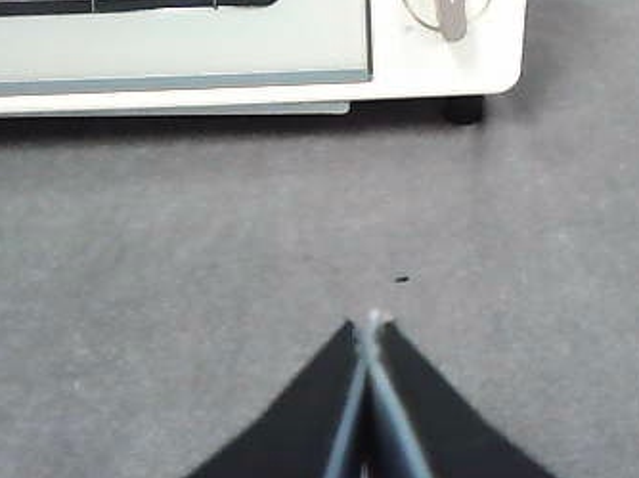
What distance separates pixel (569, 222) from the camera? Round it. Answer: 13 in
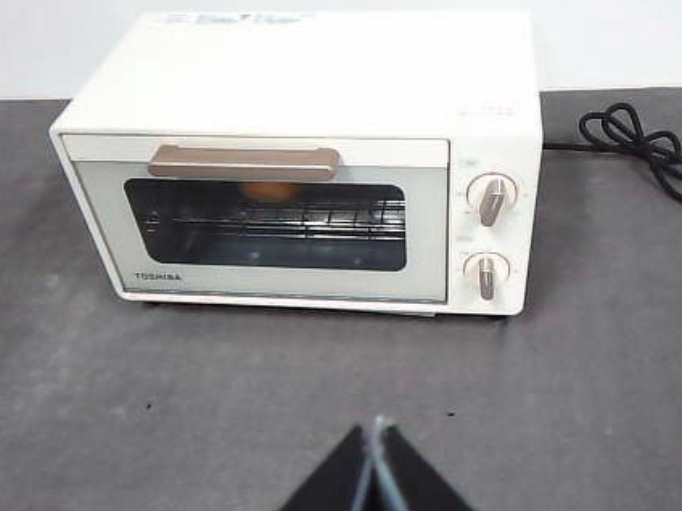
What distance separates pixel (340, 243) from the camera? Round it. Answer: 24 in
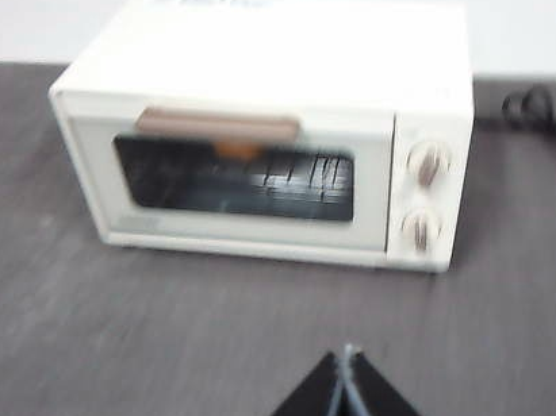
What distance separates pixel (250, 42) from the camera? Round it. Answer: 24 in
